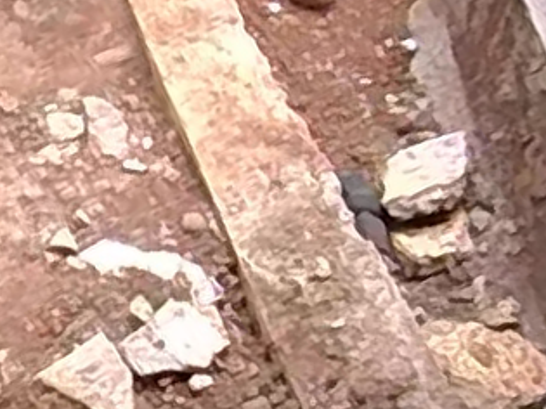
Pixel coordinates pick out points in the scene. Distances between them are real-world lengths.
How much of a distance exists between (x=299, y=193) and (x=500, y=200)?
256 millimetres

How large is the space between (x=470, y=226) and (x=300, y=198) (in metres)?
0.223

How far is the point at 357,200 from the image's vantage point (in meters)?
1.239

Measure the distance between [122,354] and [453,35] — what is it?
658 millimetres

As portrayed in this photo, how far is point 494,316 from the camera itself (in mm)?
1209

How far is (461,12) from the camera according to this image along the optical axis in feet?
4.660

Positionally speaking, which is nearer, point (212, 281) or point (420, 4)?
point (212, 281)

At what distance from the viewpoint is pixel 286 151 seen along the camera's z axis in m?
1.228

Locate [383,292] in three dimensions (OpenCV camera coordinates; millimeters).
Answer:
(116, 92, 1129)

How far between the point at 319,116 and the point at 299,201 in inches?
9.39

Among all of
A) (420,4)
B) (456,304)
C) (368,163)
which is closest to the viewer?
(456,304)

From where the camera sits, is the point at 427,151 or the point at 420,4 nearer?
the point at 427,151

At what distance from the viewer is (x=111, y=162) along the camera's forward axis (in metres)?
1.235

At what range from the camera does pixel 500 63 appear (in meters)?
1.313

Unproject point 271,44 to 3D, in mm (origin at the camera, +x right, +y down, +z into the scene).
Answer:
(-3, -219, 1460)

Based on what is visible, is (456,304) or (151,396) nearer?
(151,396)

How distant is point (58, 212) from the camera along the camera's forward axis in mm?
1183

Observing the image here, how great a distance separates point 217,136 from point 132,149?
0.102 meters

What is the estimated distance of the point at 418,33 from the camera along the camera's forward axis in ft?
4.877

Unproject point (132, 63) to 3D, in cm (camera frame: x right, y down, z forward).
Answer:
(-17.7, -17.8, 133.7)

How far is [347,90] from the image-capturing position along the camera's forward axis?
1.437m

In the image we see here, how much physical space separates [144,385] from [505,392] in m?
0.368

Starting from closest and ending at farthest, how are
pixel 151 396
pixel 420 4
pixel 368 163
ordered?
pixel 151 396, pixel 368 163, pixel 420 4
